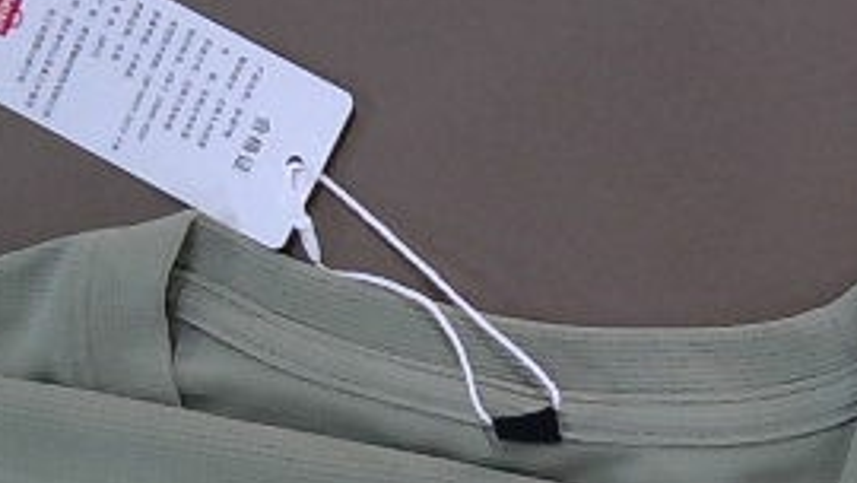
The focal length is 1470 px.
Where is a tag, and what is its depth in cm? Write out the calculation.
Pixel: (46, 30)
Edge pixels: (94, 150), (172, 1)
Size in pixels = √((172 − 94)² + (150 − 1)²) = 168 px
Actual size ≈ 3.8 cm
Depth = focal length × actual size ÷ size in pixels = 1470 × 3.8 ÷ 168 = 33.2 cm
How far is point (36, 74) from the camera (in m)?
0.338
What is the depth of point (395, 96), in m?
0.335
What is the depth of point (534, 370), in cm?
33.5
